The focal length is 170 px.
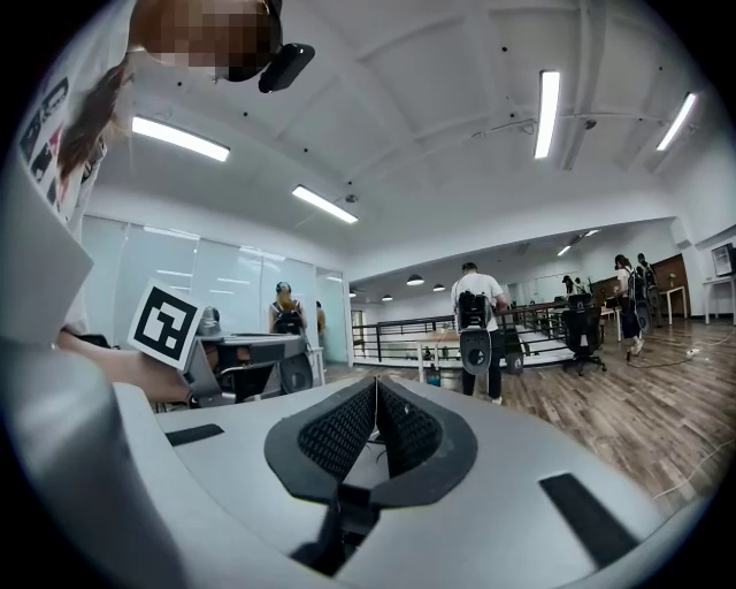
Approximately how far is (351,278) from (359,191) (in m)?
2.079

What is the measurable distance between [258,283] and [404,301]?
4.863 meters

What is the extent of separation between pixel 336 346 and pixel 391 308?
2924mm

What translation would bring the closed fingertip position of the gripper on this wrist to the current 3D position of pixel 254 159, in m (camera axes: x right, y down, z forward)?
(-1.911, -2.142, 1.868)

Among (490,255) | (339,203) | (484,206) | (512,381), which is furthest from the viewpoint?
(490,255)

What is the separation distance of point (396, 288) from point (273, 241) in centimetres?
445.5

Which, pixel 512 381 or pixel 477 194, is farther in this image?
pixel 477 194

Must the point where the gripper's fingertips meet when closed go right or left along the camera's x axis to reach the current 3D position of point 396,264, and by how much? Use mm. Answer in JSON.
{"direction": "right", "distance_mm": 415}

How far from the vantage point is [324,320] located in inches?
149.17

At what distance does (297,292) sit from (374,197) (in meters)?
2.553

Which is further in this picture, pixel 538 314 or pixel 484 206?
pixel 538 314

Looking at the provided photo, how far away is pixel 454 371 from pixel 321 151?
4402 mm

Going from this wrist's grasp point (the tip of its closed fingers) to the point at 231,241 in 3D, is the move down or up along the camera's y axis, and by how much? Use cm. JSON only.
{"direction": "up", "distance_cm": 88.6}

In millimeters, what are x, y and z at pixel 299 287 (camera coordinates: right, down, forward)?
(-1518, -113, 3213)

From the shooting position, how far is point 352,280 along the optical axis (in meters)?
4.358

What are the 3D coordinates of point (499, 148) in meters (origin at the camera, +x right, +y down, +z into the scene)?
(2.100, -2.477, 2.088)

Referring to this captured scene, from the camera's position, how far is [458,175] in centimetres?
284.4

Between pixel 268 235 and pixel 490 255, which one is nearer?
pixel 268 235

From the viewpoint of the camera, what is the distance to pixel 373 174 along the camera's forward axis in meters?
2.884

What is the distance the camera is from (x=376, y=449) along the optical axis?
1.040ft

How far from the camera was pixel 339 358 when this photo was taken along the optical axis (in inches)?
156.32

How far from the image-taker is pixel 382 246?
395.2cm

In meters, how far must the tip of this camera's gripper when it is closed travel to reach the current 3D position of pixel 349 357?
4.286

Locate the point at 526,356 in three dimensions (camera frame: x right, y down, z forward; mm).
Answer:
(2828, 1205, 2597)

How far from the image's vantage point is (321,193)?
3.002 metres

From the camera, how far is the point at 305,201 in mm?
3130

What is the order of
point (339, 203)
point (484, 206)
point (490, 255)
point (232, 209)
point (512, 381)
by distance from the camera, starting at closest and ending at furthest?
point (512, 381)
point (232, 209)
point (484, 206)
point (339, 203)
point (490, 255)
